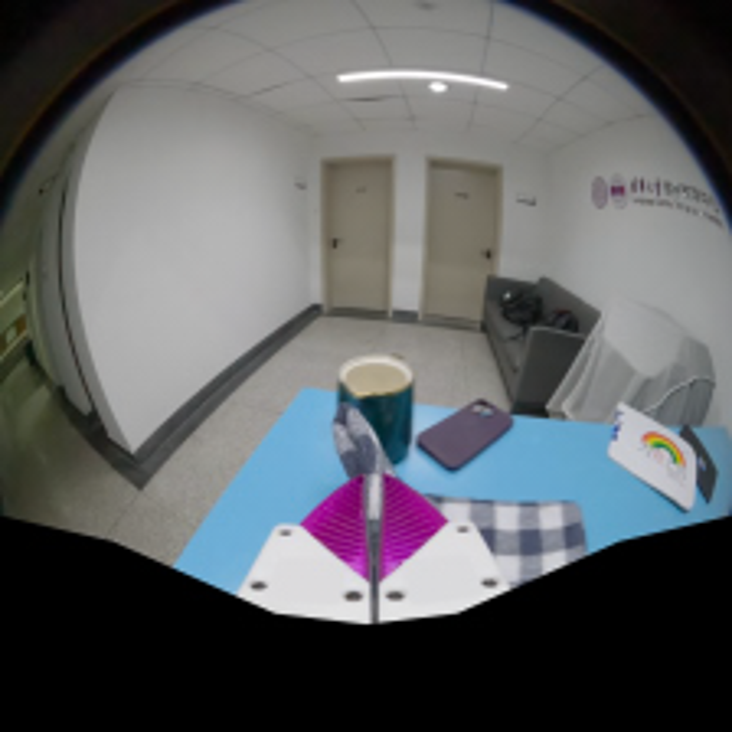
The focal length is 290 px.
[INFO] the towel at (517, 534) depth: 0.8 ft.
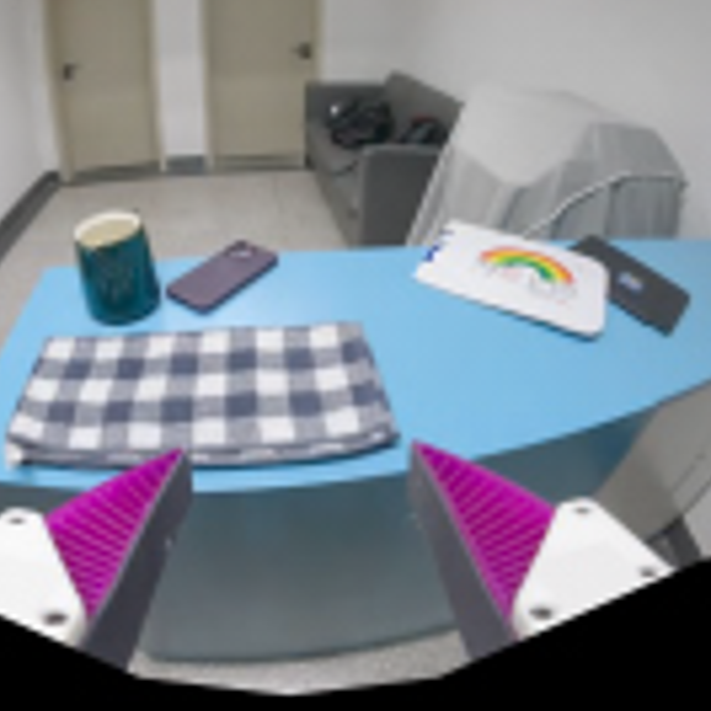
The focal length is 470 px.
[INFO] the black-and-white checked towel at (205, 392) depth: 1.5 ft.
